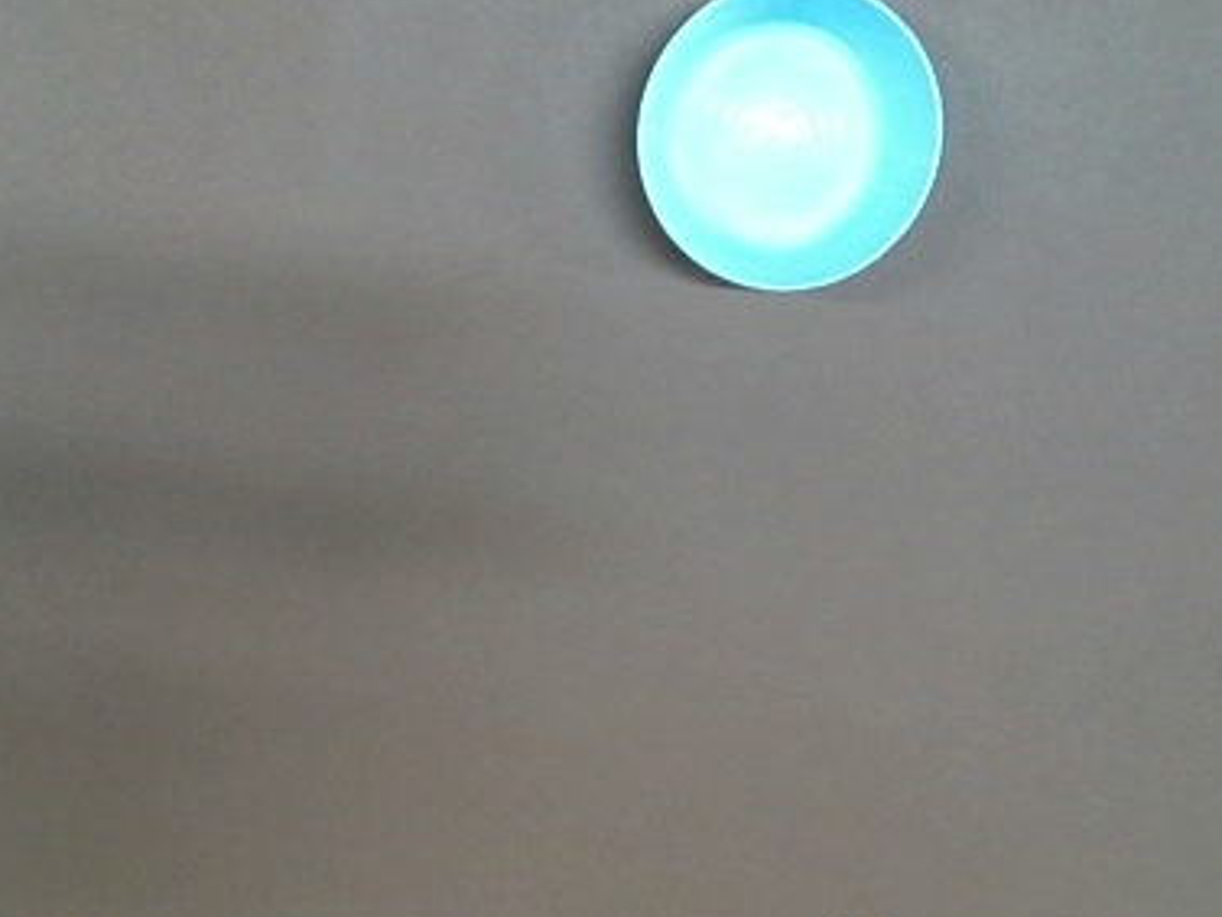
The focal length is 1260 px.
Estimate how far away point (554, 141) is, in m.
0.534
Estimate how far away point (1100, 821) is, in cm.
61.0
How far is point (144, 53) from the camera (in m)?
0.527
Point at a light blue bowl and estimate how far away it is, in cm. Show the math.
Location: (791, 95)
Endpoints: (638, 133), (940, 133)
Span in the image = 940 - 638 = 302 px
Physical span ≈ 12.1 cm
Depth = focal length * physical span / span in the image = 1260 * 12.1 / 302 = 50.5 cm
